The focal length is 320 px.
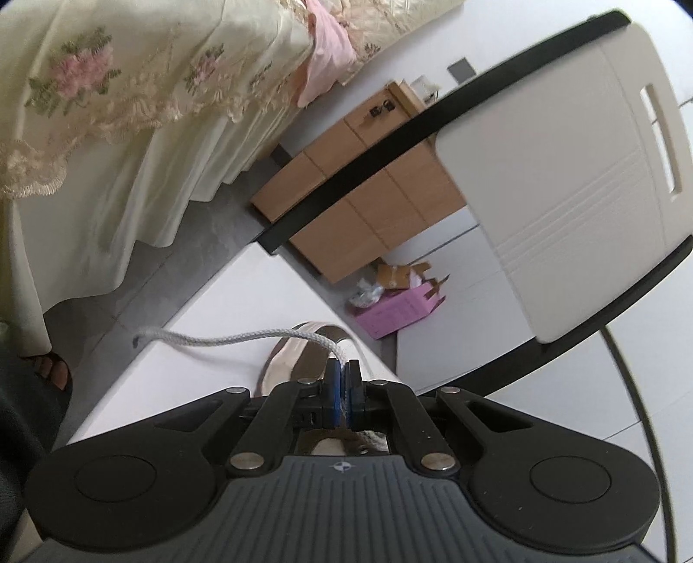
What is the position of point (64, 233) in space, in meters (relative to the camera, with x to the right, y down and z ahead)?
(-0.254, -0.052, 0.214)

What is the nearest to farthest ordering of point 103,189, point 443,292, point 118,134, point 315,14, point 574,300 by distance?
point 118,134, point 103,189, point 574,300, point 315,14, point 443,292

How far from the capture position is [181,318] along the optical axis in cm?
20.3

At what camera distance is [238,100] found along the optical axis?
0.35 metres

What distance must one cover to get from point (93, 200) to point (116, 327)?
1.307ft

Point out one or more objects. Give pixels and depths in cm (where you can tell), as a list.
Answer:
- white table (208, 303): 23.0 cm
- white woven shoelace (243, 336)

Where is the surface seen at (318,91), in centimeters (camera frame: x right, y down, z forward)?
(-6.3, -54.8, 77.3)

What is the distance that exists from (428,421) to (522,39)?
56.56 inches

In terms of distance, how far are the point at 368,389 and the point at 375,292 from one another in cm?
104.0

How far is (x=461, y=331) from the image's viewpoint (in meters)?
1.02

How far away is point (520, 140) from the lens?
0.25 metres

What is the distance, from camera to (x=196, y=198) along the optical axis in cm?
60.4

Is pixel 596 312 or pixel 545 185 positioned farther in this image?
pixel 596 312

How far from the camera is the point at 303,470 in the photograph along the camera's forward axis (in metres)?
0.06

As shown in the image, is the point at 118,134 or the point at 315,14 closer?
the point at 118,134

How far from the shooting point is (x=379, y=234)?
98.6 cm

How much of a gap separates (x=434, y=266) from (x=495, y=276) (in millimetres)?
361

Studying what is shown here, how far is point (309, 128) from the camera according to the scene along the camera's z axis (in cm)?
120.7
